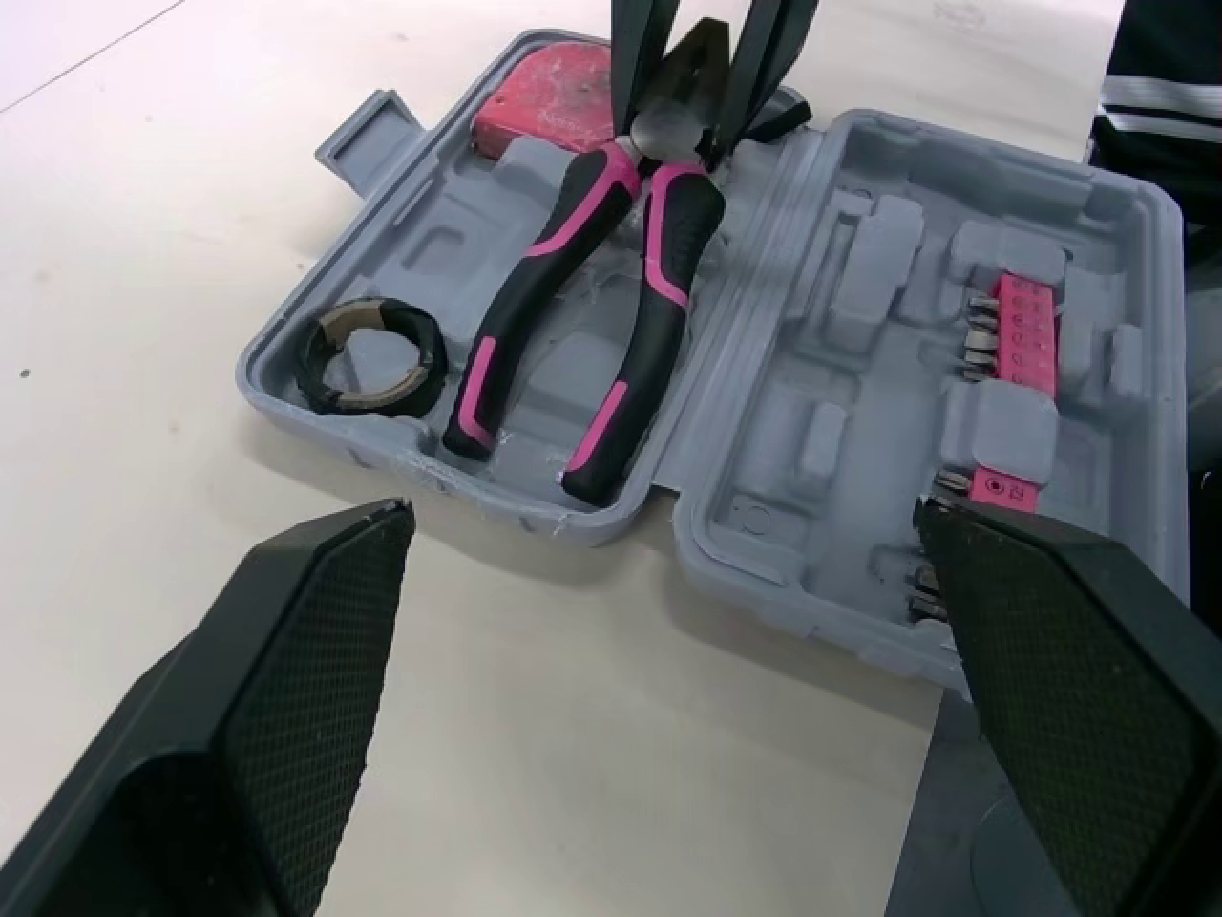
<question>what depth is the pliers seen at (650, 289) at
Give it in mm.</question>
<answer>207 millimeters</answer>
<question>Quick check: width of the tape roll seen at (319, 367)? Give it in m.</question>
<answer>0.043 meters</answer>
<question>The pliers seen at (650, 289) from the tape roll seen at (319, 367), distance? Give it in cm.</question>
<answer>9.6 centimeters</answer>
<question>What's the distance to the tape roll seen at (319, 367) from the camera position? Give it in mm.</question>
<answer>213 millimeters</answer>
